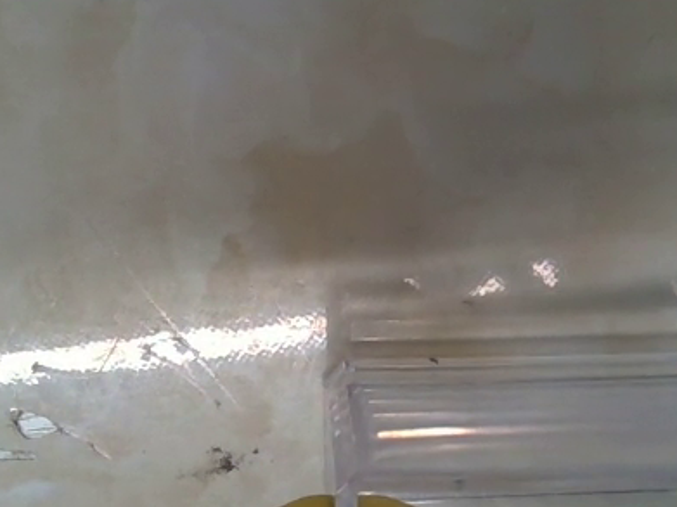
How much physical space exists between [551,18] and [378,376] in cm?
7.6

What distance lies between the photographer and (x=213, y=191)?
12.7cm

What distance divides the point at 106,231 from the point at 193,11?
0.143ft

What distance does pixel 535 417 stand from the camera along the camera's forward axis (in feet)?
0.476

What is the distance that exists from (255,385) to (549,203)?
0.069m

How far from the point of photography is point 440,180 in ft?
0.418

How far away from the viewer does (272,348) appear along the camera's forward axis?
138 millimetres

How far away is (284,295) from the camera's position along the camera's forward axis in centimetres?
13.4

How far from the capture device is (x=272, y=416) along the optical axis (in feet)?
0.471

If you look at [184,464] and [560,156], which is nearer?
[560,156]

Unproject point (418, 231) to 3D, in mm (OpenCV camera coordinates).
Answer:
(15, -4, 131)

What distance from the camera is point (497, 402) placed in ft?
0.470

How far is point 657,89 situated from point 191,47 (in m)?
0.083

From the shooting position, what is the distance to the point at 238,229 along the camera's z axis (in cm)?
13.0

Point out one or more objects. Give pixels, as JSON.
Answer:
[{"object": "glinting clear box", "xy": [586, 419]}]

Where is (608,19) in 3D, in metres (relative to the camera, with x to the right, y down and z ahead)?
(0.047, -0.041, 0.118)

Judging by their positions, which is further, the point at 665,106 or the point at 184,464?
the point at 184,464
